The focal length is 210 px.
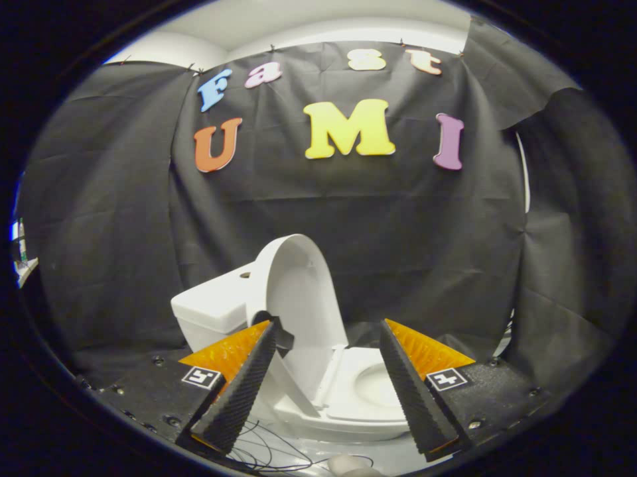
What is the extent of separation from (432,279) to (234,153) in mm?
1309

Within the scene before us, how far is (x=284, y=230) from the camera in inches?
41.98

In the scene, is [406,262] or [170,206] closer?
[406,262]

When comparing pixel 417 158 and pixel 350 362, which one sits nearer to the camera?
pixel 350 362

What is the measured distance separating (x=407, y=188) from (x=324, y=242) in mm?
491

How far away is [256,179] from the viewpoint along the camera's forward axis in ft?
3.388

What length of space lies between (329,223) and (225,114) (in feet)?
3.283

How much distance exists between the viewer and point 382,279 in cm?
102.6

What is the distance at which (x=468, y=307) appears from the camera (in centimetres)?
87.2

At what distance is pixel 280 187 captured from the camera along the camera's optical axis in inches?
39.89

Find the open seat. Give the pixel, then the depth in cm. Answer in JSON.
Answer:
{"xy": [366, 387], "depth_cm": 43.2}

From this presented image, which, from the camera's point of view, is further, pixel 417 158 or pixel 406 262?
pixel 406 262

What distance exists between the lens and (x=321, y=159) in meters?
0.934

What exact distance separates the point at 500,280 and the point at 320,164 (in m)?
1.108

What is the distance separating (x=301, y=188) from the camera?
0.992 meters

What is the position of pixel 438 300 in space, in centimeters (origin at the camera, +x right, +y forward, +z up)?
(63.6, 96.2, -38.0)

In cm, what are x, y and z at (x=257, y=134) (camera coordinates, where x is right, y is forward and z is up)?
(-33.1, 97.5, 63.5)

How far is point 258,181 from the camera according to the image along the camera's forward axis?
1.031 m

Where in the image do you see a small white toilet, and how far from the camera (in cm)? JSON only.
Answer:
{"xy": [326, 391], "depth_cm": 37.4}
